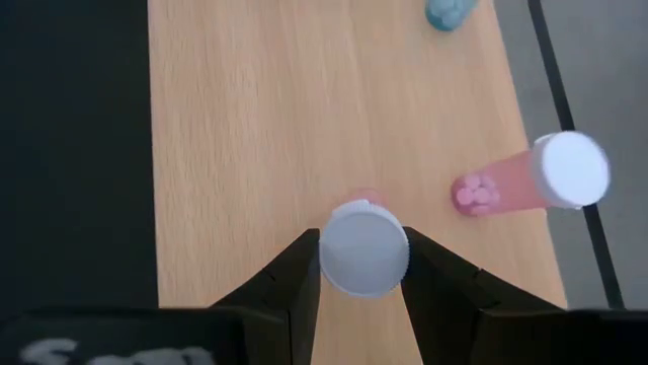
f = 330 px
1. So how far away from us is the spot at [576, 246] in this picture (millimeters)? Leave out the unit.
1323
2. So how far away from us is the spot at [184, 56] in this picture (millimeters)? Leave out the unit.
159
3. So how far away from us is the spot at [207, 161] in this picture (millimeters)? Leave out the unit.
151
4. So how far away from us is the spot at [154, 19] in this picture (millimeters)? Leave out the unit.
161
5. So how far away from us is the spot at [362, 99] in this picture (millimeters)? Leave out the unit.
171
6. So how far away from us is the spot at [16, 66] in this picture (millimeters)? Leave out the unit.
148
